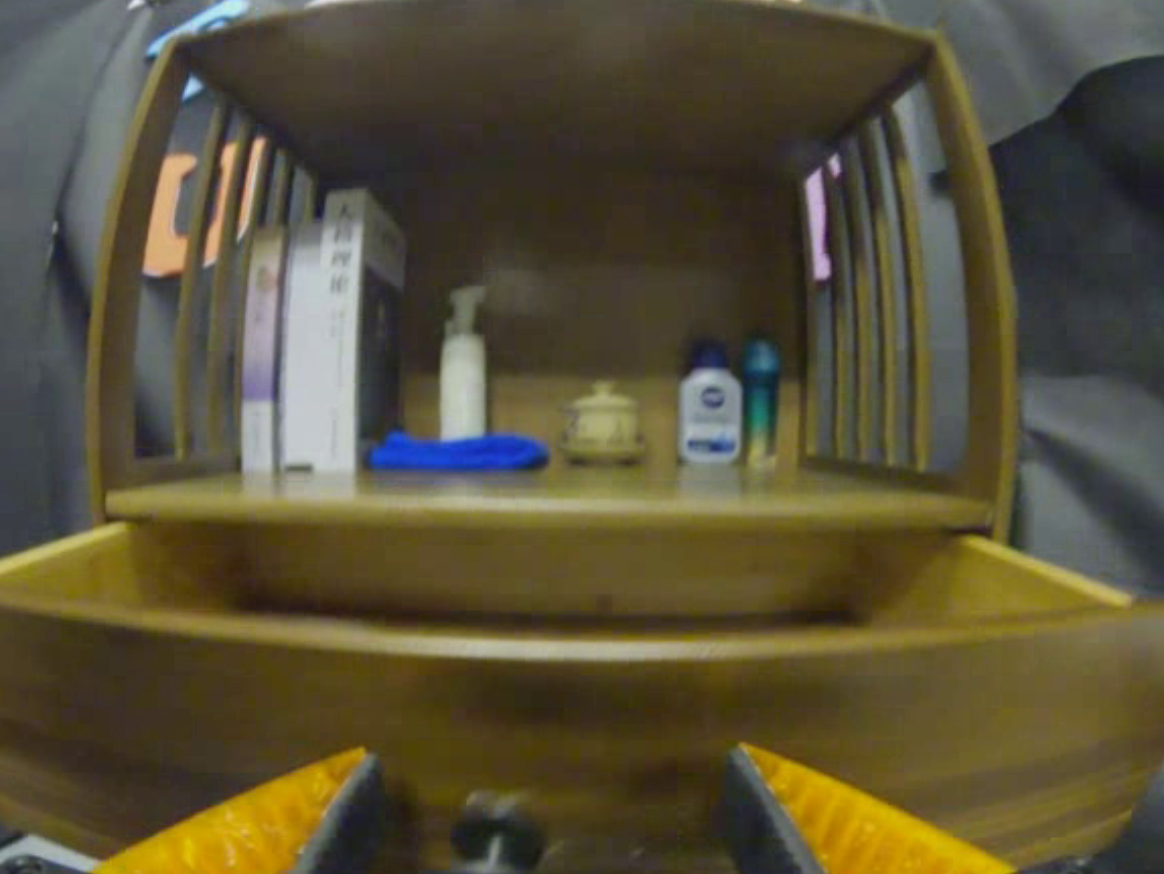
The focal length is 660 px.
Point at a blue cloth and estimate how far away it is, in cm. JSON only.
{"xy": [457, 455], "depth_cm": 53.1}
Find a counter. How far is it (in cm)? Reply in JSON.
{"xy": [548, 497], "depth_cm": 35.7}
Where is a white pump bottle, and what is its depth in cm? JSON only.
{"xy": [463, 366], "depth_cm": 61.7}
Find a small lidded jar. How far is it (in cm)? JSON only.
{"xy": [601, 422], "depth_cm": 59.6}
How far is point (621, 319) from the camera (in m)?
0.655
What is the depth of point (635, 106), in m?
0.472
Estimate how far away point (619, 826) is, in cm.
15.6
